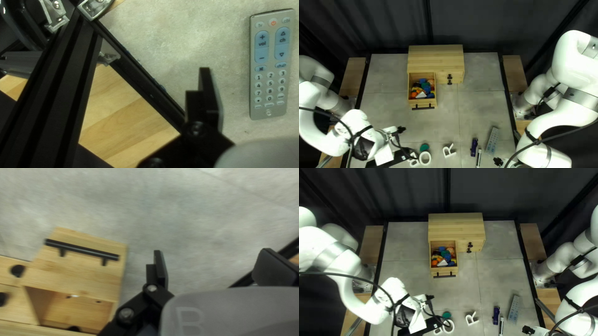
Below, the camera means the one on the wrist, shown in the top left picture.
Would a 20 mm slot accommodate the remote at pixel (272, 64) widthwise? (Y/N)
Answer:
N
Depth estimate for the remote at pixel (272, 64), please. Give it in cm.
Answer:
Its depth is about 33 cm.
